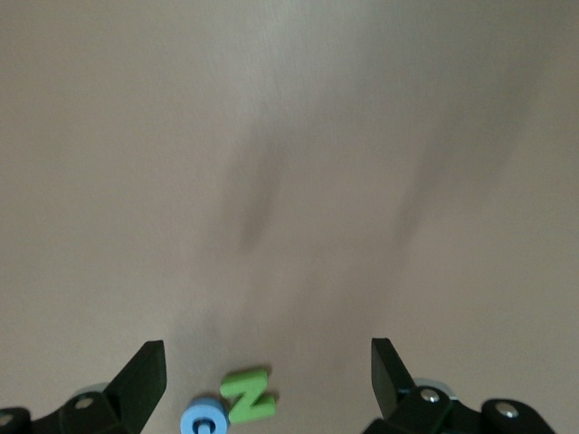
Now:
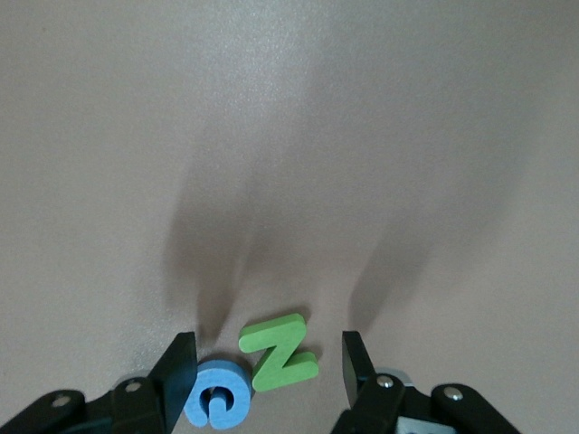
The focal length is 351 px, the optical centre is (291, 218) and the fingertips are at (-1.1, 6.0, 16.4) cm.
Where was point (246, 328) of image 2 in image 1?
[226, 377]
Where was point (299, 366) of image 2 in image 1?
[261, 407]
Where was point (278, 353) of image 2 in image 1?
[246, 397]
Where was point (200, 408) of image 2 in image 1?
[192, 431]
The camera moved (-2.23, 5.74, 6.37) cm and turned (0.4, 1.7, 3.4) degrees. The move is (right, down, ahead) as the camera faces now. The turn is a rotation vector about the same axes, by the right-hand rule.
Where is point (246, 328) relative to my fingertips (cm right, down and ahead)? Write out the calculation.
Match in image 1: (226, 377)
Lens distortion: small
Without the rotation = (226, 377) rotated by (-0.4, -1.7, -3.4) degrees = (225, 385)
Disparity in y = 385 − 328 = 57 px
Pixels from centre = 385 − 218 = 167 px
Depth = (focal length × move down − pixels from centre × move ahead) / disparity = (351 × 5.74 − 167 × 6.37) / 57 = (2014.74 − 1063.79) / 57 = 950.95 / 57 = 16.7 cm
Right of the camera = (x − centre x) × depth / focal length = (246 − 291) × 16.7 / 351 = -2.1 cm
Down from the camera = (y − centre y) × depth / focal length = (328 − 218) × 16.7 / 351 = 5.2 cm
Offset = (right, down, depth) − fingertips = (-2.1, 5.2, 16.7) − (-1.1, 6.0, 16.4) = (-1.0, -0.8, 0.3) cm
Between the fingers? yes
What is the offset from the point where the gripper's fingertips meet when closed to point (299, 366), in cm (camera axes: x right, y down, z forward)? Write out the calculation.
Match in image 1: (261, 407)
Lens distortion: small
Without the rotation = (261, 407) rotated by (-0.4, -1.7, -3.4) degrees = (262, 412)
Disparity in y = 412 − 366 = 46 px
Pixels from centre = 412 − 218 = 194 px
Depth = (focal length × move down − pixels from centre × move ahead) / disparity = (351 × 5.74 − 194 × 6.37) / 46 = (2014.74 − 1235.78) / 46 = 778.96 / 46 = 16.9 cm
Right of the camera = (x − centre x) × depth / focal length = (299 − 291) × 16.9 / 351 = 0.4 cm
Down from the camera = (y − centre y) × depth / focal length = (366 − 218) × 16.9 / 351 = 7.1 cm
Offset = (right, down, depth) − fingertips = (0.4, 7.1, 16.9) − (-1.1, 6.0, 16.4) = (1.5, 1.1, 0.5) cm
Between the fingers? maybe
